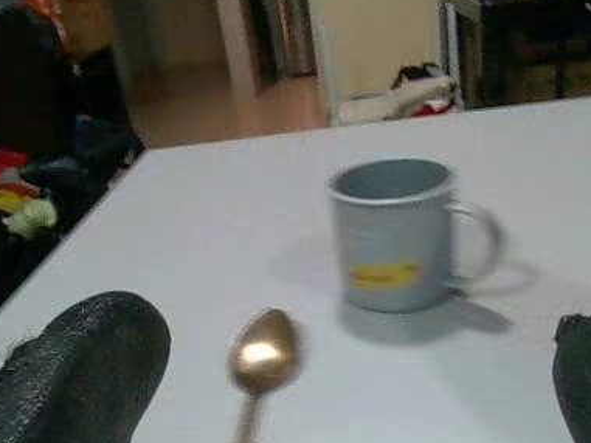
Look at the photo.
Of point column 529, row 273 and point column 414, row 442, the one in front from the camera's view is point column 414, row 442.
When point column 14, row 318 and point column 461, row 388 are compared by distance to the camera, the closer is point column 461, row 388.
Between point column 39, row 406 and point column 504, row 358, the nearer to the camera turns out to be point column 39, row 406.
